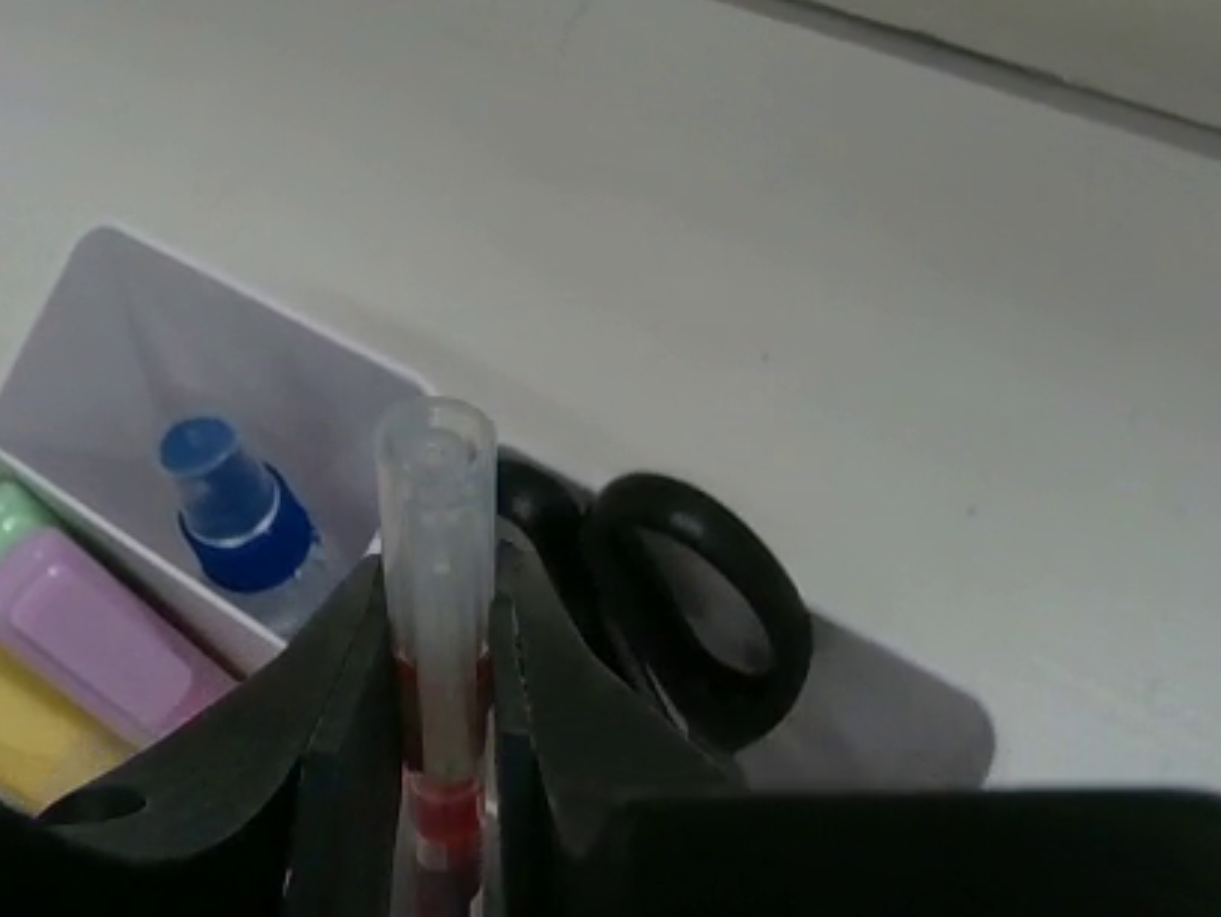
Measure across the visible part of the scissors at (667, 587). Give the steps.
Real span ≈ 5.1 cm
Endpoints: (558, 477), (791, 711)
Span in pixels = √((791 − 558)² + (711 − 477)²) = 330 px
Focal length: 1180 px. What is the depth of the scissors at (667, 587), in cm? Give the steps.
Distance from the camera = focal length × real span / span in pixels = 1180 × 5.1 / 330 = 18.2 cm
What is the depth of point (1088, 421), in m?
0.332
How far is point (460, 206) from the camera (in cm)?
41.2
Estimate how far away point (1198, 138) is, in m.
0.387
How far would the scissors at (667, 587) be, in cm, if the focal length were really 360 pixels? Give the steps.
Distance from the camera = focal length × real span / span in pixels = 360 × 5.1 / 330 = 5.6 cm
